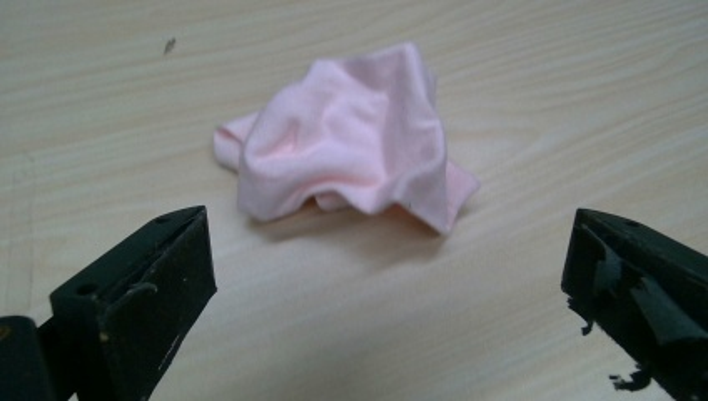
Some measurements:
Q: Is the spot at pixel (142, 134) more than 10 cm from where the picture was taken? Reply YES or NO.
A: YES
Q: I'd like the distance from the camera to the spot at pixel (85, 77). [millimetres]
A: The depth is 217 mm.
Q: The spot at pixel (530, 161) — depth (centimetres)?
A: Depth: 19.5 cm.
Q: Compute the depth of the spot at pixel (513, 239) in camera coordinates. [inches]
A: 6.7 in or so.
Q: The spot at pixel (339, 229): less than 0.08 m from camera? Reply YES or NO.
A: NO
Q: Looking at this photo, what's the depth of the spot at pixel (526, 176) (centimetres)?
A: Roughly 19.0 cm.
